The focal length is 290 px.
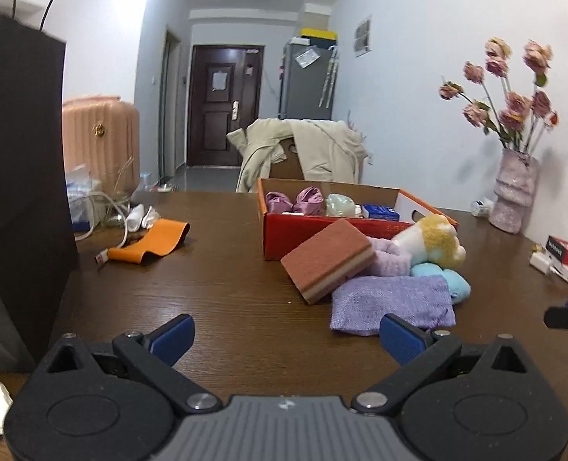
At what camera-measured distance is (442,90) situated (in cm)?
75.2

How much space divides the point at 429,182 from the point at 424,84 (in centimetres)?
52.5

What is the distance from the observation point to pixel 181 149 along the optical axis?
4.308 m

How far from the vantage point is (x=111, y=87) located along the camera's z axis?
7.100 ft

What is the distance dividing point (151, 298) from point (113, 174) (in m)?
0.325

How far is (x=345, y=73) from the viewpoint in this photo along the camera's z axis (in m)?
2.459

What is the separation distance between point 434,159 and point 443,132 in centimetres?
14.1

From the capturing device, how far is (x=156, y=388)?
2.37 inches

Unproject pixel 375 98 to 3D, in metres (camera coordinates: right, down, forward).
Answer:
(0.648, -0.952, 1.852)

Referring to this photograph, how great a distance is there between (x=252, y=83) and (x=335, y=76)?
1968mm

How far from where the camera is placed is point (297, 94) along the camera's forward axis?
287.3cm

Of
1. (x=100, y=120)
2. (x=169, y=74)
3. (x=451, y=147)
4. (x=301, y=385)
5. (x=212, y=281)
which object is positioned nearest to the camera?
(x=301, y=385)

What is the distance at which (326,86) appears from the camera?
9.299 feet

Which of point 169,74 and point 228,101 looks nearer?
point 169,74

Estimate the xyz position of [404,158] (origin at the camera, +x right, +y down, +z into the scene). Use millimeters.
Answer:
(671, -414, 1503)

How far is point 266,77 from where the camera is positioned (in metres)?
4.239

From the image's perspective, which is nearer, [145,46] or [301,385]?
[301,385]

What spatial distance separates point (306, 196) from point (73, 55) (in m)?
3.071

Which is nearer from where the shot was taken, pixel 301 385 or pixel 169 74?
pixel 301 385

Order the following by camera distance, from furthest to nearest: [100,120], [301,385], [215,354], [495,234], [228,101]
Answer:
[228,101] → [495,234] → [100,120] → [215,354] → [301,385]

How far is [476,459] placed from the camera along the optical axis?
31mm

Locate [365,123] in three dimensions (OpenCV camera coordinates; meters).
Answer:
(0.614, -0.825, 2.055)

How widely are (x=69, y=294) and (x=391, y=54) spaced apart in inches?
78.96
